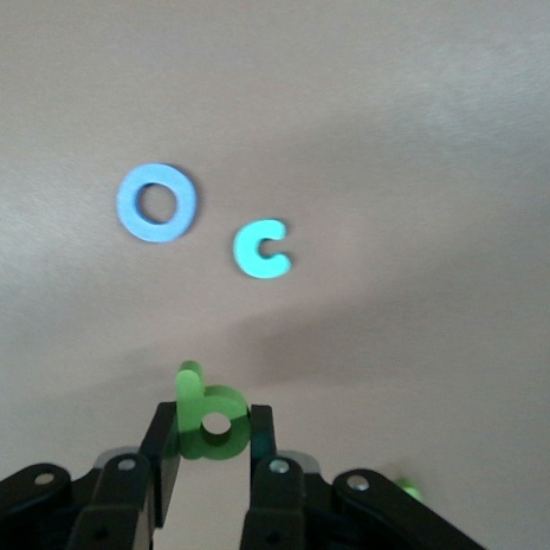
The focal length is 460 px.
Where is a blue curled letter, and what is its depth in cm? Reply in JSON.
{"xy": [150, 174], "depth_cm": 19.0}
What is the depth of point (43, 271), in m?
0.206
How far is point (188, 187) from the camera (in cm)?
19.1
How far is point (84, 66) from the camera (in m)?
0.190
